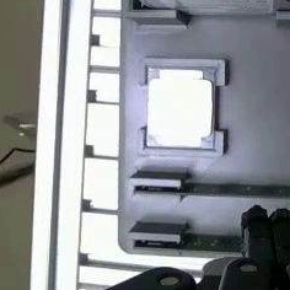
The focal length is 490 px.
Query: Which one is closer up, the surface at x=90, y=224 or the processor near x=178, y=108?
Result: Going with the processor near x=178, y=108.
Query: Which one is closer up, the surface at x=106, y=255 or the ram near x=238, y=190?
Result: Going with the ram near x=238, y=190.
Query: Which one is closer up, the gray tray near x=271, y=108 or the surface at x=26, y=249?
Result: Going with the gray tray near x=271, y=108.
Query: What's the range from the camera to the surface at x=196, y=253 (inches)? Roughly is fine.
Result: It's 13 inches away.
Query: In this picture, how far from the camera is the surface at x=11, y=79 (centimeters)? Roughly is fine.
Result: 131 centimeters.
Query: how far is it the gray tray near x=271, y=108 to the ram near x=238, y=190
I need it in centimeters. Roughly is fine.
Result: About 6 centimeters apart.
